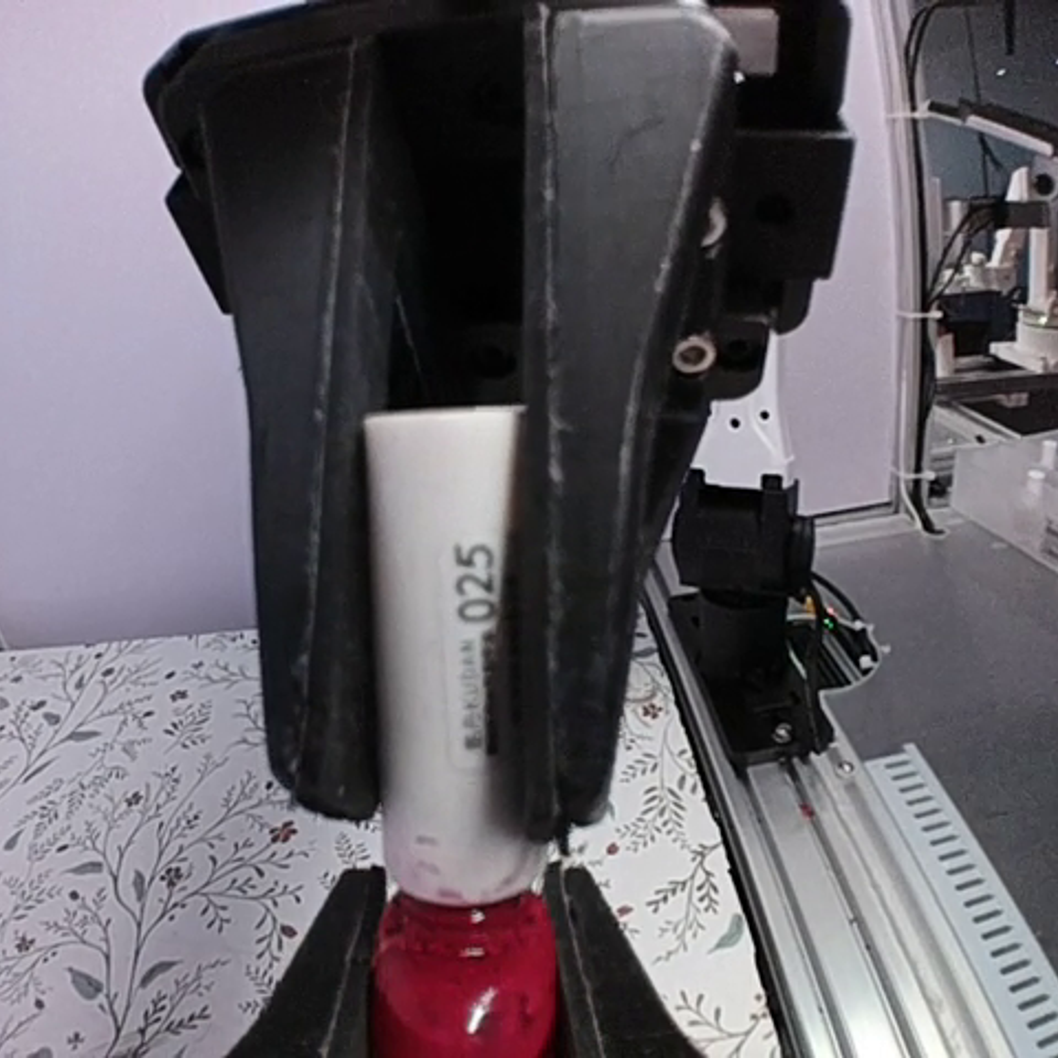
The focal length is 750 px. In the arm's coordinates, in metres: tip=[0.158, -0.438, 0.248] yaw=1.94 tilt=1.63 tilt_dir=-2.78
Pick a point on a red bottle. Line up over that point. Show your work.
Red bottle: pixel (461, 988)
Where the gripper would land: (462, 899)
Error right in the picture: about 0.003 m
Error up in the picture: about -0.027 m
Picture right, in the arm's axes = (cos(yaw), sin(yaw)) = (cos(1.94), sin(1.94)) = (-0.361, 0.933)
Picture up, in the arm's axes = (-sin(yaw), cos(yaw)) = (-0.933, -0.361)
Move = error right * picture right + error up * picture up = 0.003 * (-0.361, 0.933) + (-0.027) * (-0.933, -0.361) = (0.024, 0.013) m
Goal = tip + move = (0.158, -0.438) + (0.024, 0.013) = (0.182, -0.425) m
Length of the move = sqrt(0.024^2 + 0.013^2) = 0.027 m
Lined up before the move (within 0.02 m)? 0.027 >= 0.02, so no
